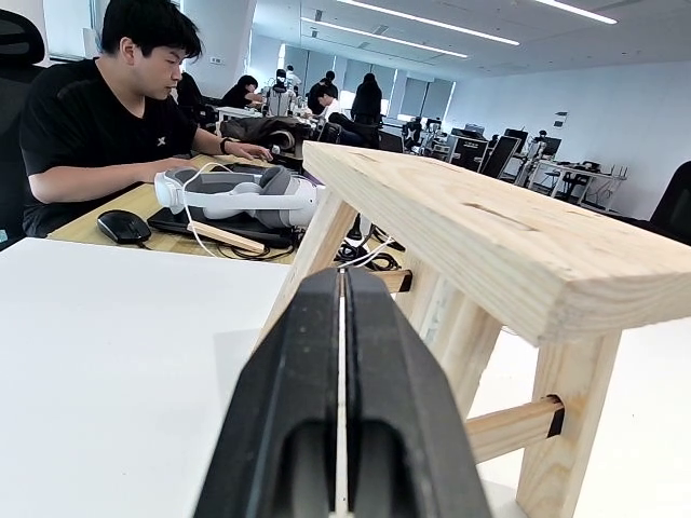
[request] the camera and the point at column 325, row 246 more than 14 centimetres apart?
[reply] yep
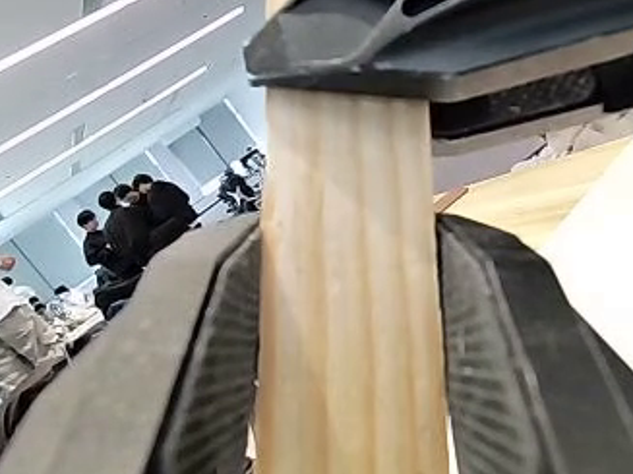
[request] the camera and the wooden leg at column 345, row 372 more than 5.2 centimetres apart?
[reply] yep
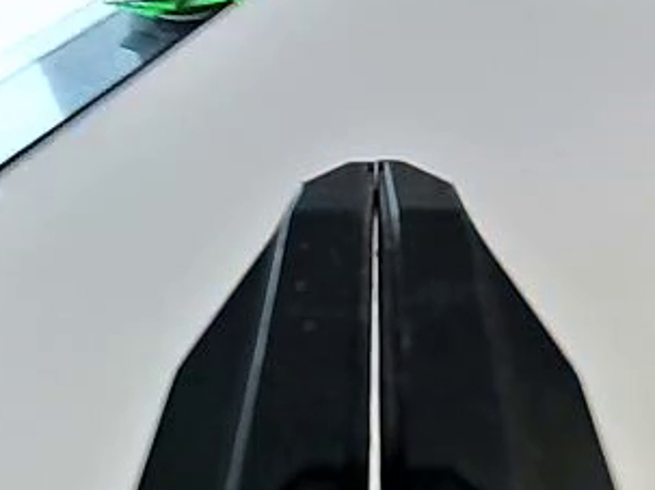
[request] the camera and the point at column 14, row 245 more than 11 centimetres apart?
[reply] yep
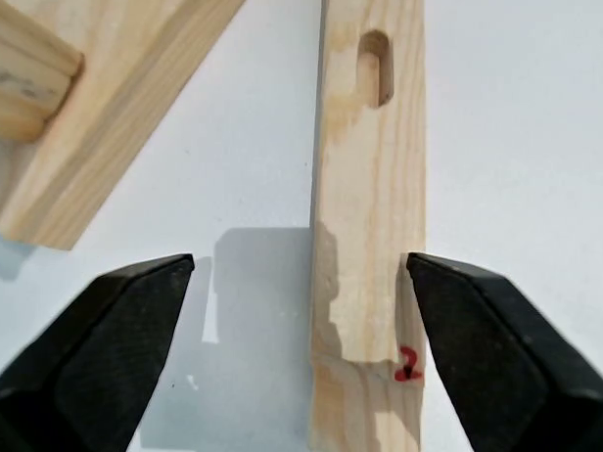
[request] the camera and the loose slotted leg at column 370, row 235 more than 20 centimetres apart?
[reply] nope
